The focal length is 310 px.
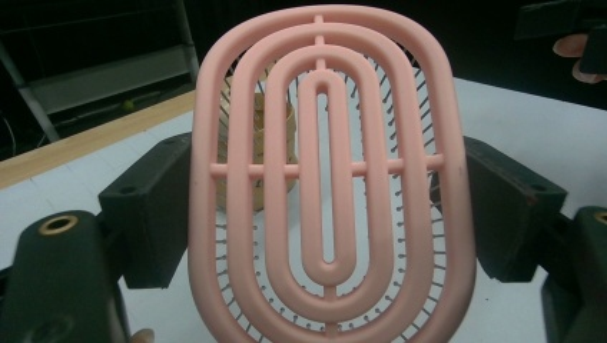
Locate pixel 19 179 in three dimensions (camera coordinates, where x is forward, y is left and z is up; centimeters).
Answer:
(32.9, 30.4, -0.8)

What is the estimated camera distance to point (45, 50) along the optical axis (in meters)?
1.363

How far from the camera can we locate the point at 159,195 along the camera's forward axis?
0.217 feet

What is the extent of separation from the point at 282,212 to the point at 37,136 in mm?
1790

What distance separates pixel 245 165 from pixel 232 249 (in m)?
0.021

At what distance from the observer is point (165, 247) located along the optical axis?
0.229 ft

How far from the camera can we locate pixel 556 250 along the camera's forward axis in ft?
0.205

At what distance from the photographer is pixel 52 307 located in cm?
4.4

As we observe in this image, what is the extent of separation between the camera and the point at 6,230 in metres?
0.256

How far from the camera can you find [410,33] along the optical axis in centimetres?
8.8

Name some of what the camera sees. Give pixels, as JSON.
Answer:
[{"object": "pink hairbrush", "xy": [329, 177]}]

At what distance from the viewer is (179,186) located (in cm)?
7.5

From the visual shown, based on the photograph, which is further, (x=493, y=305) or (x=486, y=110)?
(x=486, y=110)

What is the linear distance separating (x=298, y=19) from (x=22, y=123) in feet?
5.727

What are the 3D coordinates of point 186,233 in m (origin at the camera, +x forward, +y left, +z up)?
(0.080, 0.030, -0.016)

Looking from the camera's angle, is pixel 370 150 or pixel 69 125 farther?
pixel 69 125

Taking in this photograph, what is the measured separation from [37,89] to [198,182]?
1721 mm

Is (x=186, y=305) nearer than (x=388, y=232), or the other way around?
(x=388, y=232)
